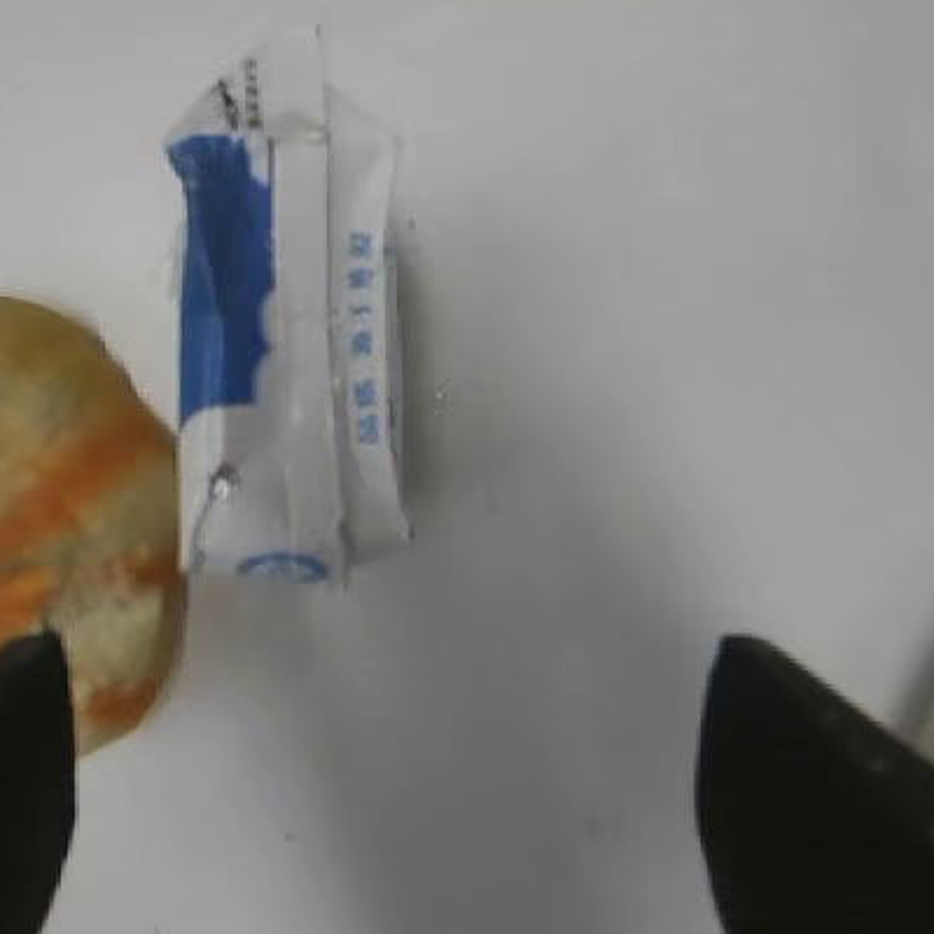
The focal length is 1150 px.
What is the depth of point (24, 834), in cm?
10.5
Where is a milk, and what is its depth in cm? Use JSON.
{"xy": [286, 339], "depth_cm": 15.8}
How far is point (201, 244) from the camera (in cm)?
15.6
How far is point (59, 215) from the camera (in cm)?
25.6
